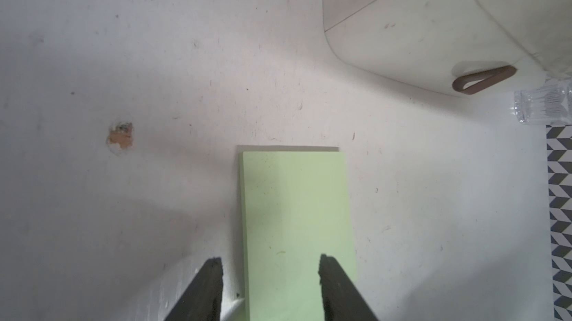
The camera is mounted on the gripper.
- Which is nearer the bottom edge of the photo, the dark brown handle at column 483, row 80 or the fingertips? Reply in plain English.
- The fingertips are closer to the bottom edge than the dark brown handle at column 483, row 80.
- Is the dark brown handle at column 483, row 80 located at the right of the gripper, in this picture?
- yep
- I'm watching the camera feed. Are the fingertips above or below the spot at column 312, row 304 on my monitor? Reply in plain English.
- The fingertips appear above the spot at column 312, row 304 in the picture.
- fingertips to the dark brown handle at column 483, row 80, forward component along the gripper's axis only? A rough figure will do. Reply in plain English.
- The forward distance from the fingertips along the tool axis to the dark brown handle at column 483, row 80 is 4 in.
